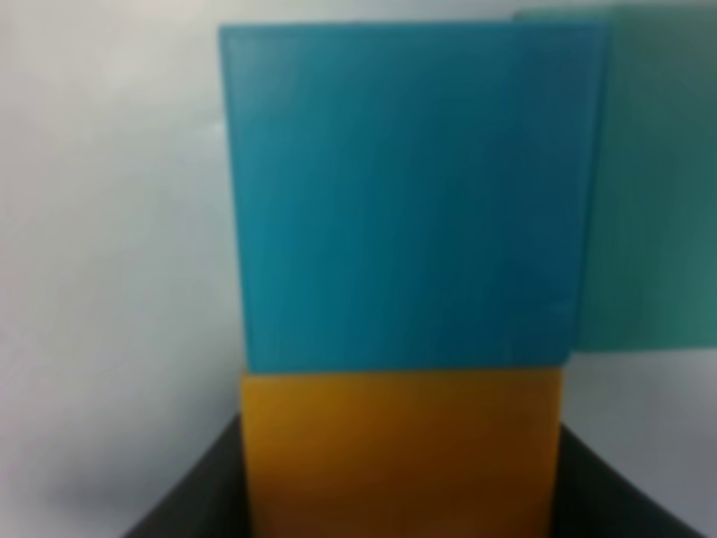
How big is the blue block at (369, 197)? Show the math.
Actual size ~ 4.0 cm
Edges: (236, 199), (587, 194)
Apparent size = sqrt((587 - 236)**2 + (199 - 194)**2) = 351 px
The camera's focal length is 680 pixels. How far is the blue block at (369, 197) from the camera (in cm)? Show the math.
Depth = focal length * actual size / apparent size = 680 * 4.0 / 351 = 7.7 cm
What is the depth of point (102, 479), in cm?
13.6
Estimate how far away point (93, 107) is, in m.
0.112
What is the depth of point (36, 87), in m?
0.109
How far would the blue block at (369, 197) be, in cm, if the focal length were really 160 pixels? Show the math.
Depth = focal length * actual size / apparent size = 160 * 4.0 / 351 = 1.8 cm
